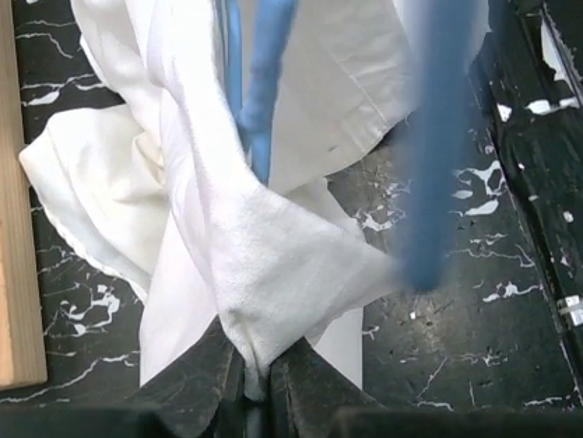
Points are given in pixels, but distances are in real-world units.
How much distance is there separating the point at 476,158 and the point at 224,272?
0.373 meters

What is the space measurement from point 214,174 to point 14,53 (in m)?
0.443

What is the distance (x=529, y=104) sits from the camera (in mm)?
443

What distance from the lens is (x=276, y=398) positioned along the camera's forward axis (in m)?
0.088

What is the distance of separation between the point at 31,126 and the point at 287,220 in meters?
0.416

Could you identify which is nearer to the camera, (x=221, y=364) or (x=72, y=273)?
(x=221, y=364)

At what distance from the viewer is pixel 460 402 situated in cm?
38.5

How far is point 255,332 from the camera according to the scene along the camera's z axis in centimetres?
9.8

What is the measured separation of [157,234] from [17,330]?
0.381ft

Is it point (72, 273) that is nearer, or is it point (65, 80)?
point (72, 273)

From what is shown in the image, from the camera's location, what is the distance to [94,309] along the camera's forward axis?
1.330 ft

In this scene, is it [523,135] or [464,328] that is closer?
[464,328]

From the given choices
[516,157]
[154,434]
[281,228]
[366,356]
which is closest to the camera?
[154,434]

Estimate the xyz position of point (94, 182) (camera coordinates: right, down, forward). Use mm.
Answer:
(-143, -26, 393)

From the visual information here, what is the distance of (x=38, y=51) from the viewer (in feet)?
1.518

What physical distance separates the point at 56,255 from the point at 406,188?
0.275 meters

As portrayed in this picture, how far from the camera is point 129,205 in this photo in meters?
0.396

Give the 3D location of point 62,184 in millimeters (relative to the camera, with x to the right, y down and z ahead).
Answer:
(-175, -27, 413)

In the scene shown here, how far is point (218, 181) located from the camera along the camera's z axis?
9.7 cm

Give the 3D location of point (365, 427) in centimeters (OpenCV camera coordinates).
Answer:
(0.4, 1.3, 3.3)

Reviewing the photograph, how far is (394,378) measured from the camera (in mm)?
390

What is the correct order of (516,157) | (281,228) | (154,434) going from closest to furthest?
(154,434)
(281,228)
(516,157)

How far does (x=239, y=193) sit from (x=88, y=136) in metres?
0.337
